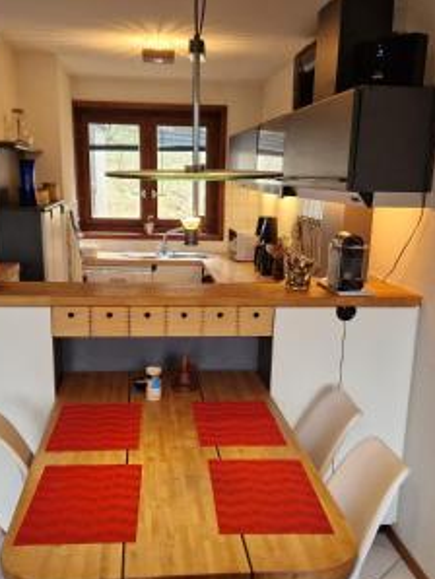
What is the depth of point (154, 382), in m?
2.426
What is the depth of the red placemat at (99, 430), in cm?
214.5
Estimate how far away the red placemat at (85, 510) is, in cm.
163.6
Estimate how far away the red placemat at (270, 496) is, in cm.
168.8
